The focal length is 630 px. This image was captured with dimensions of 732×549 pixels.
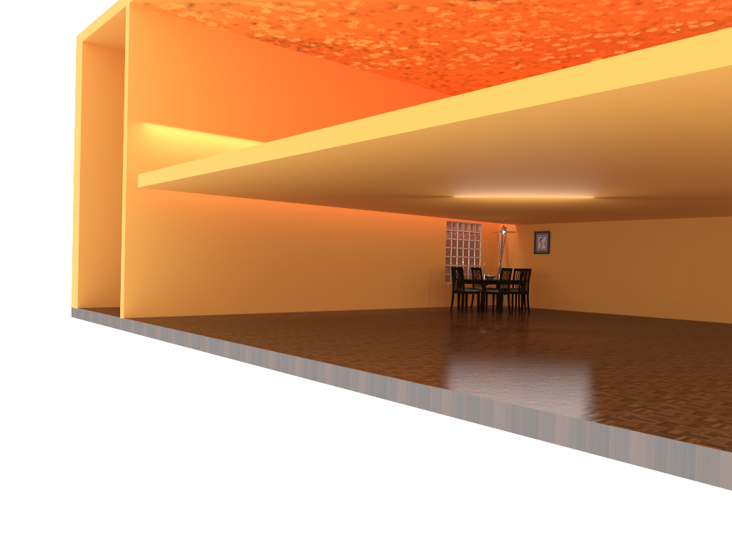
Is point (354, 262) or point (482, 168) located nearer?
point (482, 168)

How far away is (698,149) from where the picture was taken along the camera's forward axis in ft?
15.6

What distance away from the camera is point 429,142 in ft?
15.5

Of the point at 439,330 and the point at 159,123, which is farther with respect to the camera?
the point at 159,123

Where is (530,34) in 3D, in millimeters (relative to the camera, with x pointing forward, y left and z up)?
(9202, -2392, 3481)

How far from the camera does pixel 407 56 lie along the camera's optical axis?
10.3 meters

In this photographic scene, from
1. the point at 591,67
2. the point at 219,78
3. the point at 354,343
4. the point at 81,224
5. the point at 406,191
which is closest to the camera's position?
the point at 591,67

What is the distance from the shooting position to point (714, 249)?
407 inches

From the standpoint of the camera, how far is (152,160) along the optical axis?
869 centimetres

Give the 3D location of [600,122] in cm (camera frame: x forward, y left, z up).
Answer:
(396, -146, 95)

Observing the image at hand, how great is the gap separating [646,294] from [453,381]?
8091 millimetres

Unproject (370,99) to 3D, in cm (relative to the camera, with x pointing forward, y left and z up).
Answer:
(1120, -8, 309)

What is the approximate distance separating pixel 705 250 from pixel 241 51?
809 centimetres

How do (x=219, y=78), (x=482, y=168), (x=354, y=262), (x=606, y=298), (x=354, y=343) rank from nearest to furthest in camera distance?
(x=482, y=168)
(x=354, y=343)
(x=219, y=78)
(x=354, y=262)
(x=606, y=298)

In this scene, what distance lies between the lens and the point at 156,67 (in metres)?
8.69

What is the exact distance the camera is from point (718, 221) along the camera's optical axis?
10301 mm

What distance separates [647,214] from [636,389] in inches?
262

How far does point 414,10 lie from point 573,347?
4900 millimetres

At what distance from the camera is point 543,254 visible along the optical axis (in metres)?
12.8

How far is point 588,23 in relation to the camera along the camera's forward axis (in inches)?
344

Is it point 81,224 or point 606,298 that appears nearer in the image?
point 81,224

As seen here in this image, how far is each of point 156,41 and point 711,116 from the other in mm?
7313

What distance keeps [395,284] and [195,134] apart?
455 cm
